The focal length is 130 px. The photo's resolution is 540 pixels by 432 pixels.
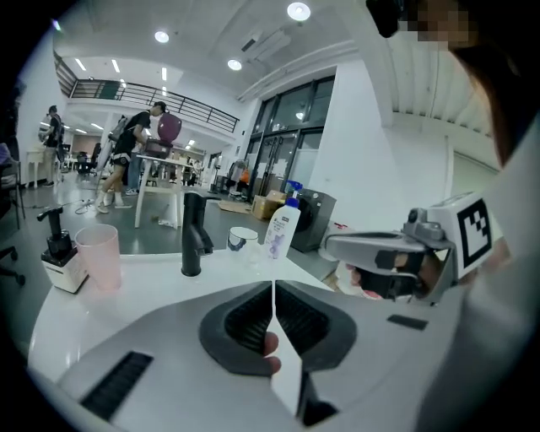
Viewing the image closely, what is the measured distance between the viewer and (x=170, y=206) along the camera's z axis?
192.5 centimetres

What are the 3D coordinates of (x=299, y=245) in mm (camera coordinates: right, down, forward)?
(394, 396, 1710)

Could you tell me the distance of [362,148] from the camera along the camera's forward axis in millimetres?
1780

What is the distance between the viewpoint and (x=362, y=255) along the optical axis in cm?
10.6

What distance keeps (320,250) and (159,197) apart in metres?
3.29

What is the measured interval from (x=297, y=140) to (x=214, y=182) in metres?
3.69

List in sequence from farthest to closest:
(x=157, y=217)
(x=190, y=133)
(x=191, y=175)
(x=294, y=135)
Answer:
(x=191, y=175) → (x=190, y=133) → (x=294, y=135) → (x=157, y=217)

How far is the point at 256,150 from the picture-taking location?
4.51m

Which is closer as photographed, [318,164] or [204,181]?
[318,164]

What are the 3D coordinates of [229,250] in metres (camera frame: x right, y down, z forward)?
(-0.102, 0.083, 0.300)

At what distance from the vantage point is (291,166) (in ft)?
10.74

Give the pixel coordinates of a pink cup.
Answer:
[99,255]

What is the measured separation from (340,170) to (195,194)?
8.111 feet

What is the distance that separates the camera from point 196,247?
16.7 cm

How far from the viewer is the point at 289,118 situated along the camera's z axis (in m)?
3.46

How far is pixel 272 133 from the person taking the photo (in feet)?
12.20

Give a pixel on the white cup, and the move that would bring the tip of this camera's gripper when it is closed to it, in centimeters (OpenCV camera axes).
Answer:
[243, 239], offset (-7.3, -0.1, 17.7)

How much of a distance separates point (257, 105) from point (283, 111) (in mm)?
1565

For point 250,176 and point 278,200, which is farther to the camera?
point 250,176
